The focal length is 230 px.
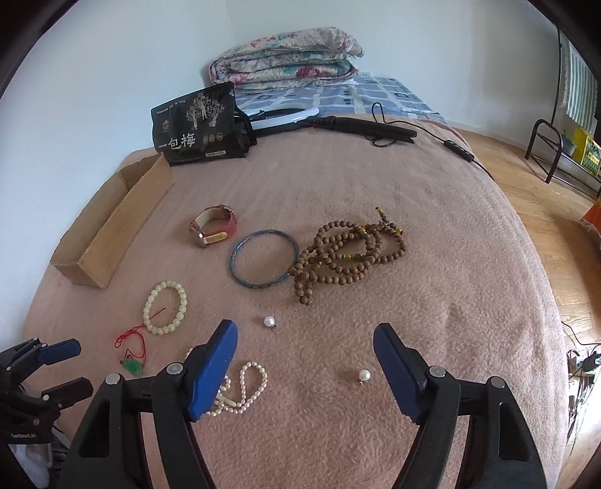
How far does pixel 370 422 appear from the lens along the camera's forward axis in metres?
0.130

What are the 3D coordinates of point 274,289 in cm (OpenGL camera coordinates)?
(-2.5, -2.5, -21.0)

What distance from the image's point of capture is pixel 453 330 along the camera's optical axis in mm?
160

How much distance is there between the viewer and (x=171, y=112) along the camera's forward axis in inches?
14.04

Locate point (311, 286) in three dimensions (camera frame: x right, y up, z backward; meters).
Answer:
(0.009, -0.022, -0.204)

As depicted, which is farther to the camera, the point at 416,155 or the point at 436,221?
the point at 416,155

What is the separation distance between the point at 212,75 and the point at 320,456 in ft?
4.461

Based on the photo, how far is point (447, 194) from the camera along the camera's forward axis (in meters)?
0.261

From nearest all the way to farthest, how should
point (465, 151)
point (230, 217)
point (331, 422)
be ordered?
1. point (331, 422)
2. point (230, 217)
3. point (465, 151)

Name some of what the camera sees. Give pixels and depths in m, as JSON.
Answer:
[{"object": "black pouch", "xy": [195, 126], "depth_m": 0.371}, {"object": "cardboard box", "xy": [113, 233], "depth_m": 0.242}]

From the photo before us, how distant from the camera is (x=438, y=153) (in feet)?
1.107

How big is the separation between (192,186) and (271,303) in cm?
28.1

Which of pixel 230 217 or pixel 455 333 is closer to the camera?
pixel 455 333

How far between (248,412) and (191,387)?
108 mm

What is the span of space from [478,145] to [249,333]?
5.584 feet

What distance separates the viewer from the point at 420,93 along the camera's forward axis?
3.650 ft

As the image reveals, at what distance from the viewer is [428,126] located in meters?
0.417

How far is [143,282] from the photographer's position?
235mm
